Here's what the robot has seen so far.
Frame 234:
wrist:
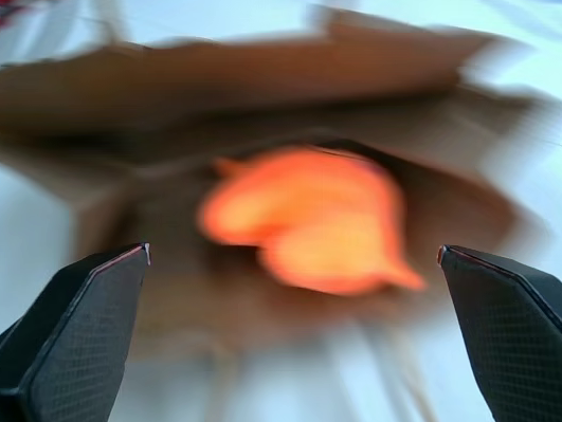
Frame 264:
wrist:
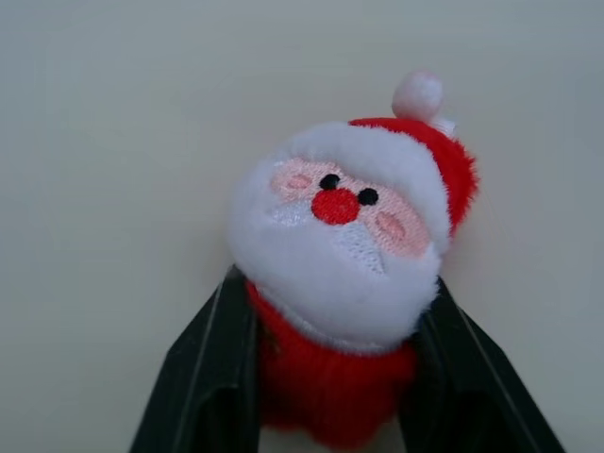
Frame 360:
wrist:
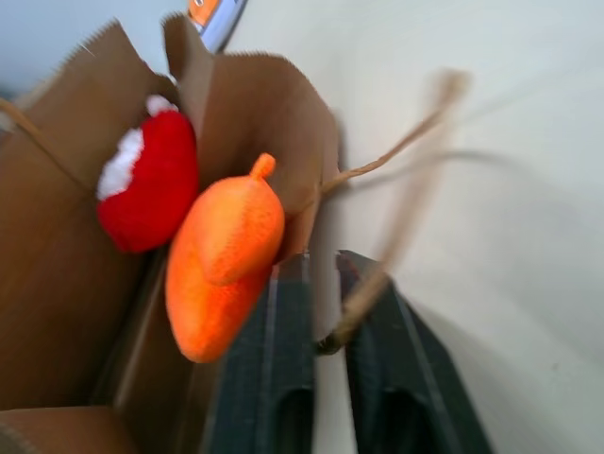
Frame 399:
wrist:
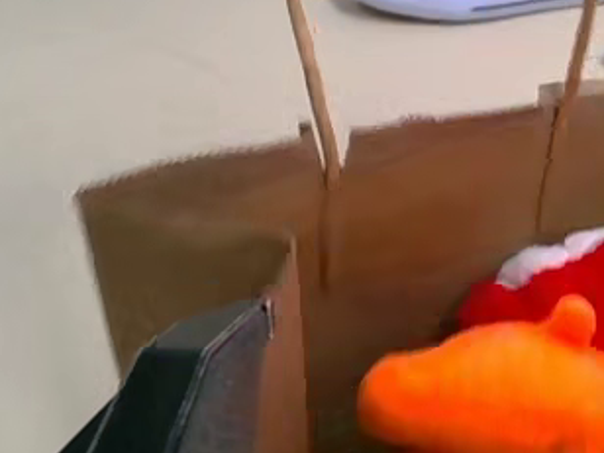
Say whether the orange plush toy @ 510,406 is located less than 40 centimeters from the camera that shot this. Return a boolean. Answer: True
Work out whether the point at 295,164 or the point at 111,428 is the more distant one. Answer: The point at 295,164.
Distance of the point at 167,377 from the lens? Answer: 7.4 centimeters.
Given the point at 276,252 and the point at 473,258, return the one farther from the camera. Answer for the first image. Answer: The point at 276,252.
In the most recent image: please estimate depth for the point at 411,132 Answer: 21.6 centimeters.
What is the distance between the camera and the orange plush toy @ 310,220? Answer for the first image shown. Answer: 18.4 centimeters.
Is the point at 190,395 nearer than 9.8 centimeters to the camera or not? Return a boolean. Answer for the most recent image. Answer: True
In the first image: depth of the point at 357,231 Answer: 17.9 centimeters.
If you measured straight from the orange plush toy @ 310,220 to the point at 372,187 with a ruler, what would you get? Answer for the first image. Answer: 3.3 centimeters.
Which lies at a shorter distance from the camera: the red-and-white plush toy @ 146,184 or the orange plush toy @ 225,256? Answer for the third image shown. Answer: The orange plush toy.
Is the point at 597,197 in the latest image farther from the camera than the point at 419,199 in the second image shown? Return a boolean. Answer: True
